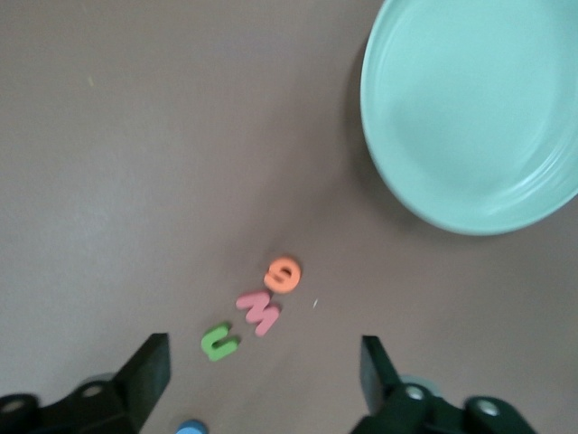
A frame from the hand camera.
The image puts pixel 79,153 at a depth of 0.239 metres.
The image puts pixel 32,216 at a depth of 0.245 metres.
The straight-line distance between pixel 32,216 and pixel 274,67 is 0.199 metres.
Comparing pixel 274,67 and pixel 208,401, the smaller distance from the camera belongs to pixel 274,67.
